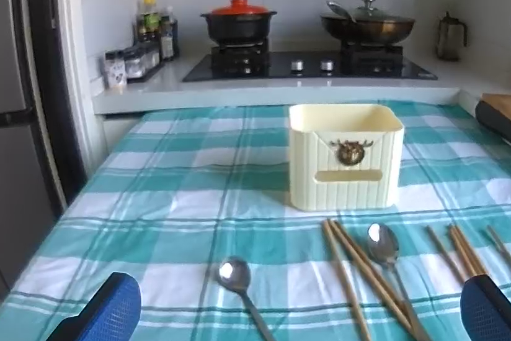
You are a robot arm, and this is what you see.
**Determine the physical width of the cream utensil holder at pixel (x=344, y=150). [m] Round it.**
Approximately 0.16 m

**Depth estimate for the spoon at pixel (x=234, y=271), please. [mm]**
Approximately 416 mm

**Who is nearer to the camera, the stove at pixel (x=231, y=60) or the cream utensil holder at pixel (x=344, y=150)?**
The cream utensil holder

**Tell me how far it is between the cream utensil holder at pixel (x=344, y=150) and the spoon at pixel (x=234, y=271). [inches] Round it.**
Approximately 9 in

